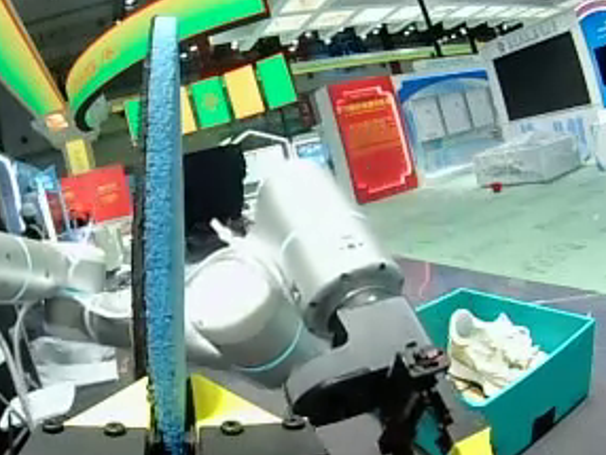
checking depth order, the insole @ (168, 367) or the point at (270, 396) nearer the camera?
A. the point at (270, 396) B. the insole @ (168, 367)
B.
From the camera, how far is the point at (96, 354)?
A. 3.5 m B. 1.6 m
A.
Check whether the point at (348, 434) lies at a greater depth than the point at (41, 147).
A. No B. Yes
A.
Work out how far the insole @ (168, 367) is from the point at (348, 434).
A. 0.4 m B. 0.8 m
B.
